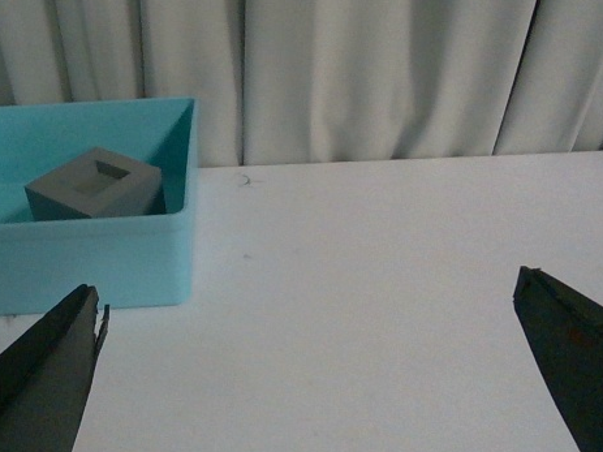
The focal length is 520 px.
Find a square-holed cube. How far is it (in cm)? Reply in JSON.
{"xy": [103, 183], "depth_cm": 49.1}
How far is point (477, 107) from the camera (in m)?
0.615
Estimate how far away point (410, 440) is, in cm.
34.1
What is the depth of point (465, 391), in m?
0.372
